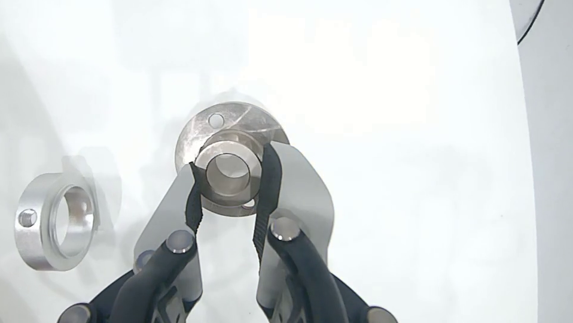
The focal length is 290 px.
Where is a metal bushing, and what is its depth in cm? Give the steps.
Location: (39, 245)
Endpoints: (55, 173), (55, 269)
Size in pixels = 269 − 173 = 96 px
True size ≈ 4.6 cm
Depth = focal length × true size / size in pixels = 290 × 4.6 / 96 = 13.9 cm
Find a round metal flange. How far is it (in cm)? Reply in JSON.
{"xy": [225, 139], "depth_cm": 12.4}
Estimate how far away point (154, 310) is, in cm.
7.1
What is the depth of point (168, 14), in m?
0.14
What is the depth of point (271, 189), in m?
0.11
